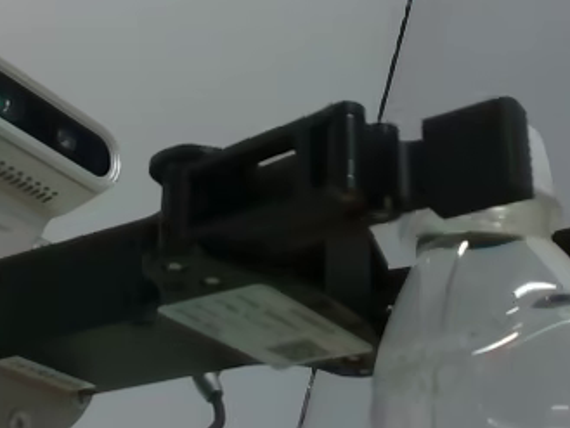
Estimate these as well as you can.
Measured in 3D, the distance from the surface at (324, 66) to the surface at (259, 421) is 0.315 m.
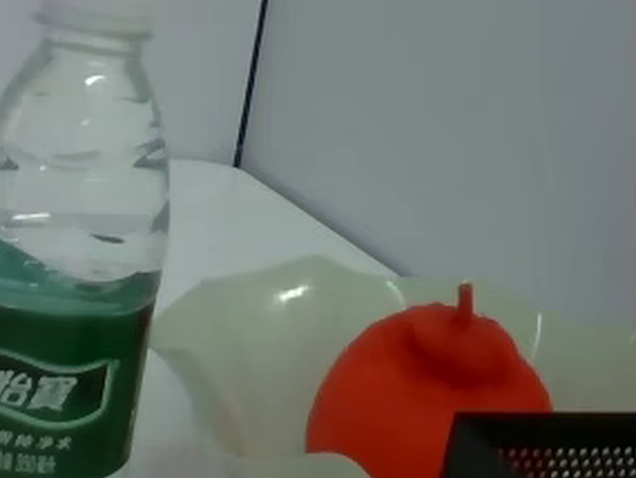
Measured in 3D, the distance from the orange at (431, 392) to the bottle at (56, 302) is 0.141 m.
